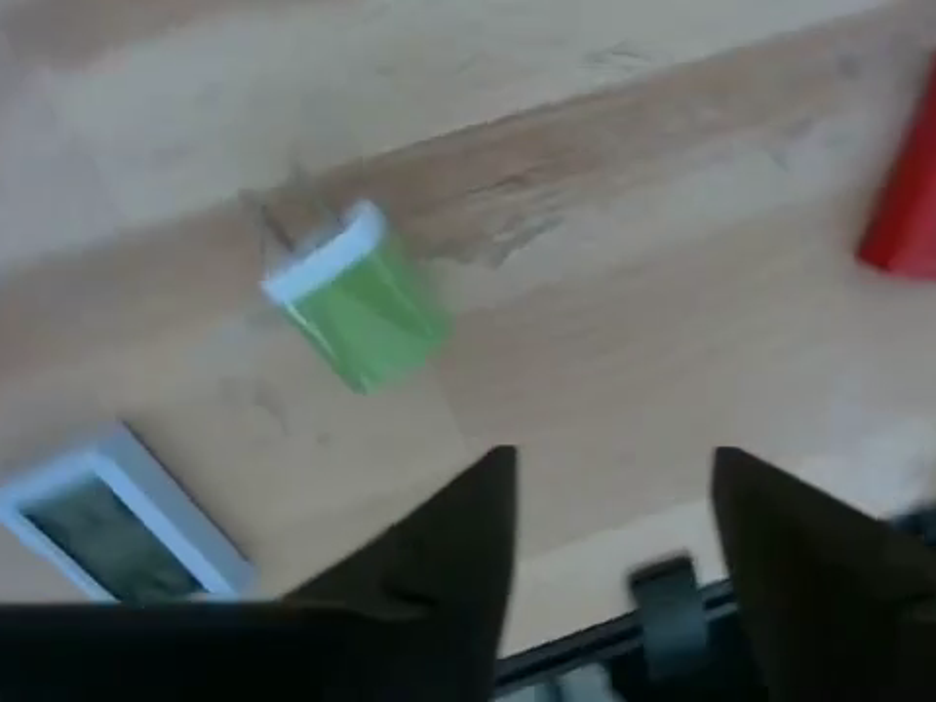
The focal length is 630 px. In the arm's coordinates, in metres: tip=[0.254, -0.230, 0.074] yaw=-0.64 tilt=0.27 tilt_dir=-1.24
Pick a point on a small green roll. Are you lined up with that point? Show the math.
Small green roll: pixel (348, 291)
Going straight down, the gripper lands at: (530, 295)
Gap right in the image ≈ -0.045 m
Gap up in the image ≈ 0.015 m
Image right, in the arm's axes = (cos(yaw), sin(yaw)) = (cos(-0.64), sin(-0.64)) = (0.802, -0.597)
Image up, in the arm's axes = (-sin(yaw), cos(yaw)) = (0.597, 0.802)
Move = gap right * image right + gap up * image up = -0.045 * (0.802, -0.597) + 0.015 * (0.597, 0.802) = (-0.027, 0.039) m
New position = tip + move = (0.254, -0.230) + (-0.027, 0.039) = (0.227, -0.191) m
Distance to move = sqrt((-0.027)^2 + 0.039^2) = 0.047 m
Lined up (within 0.02 m)? 0.047 >= 0.02, so no
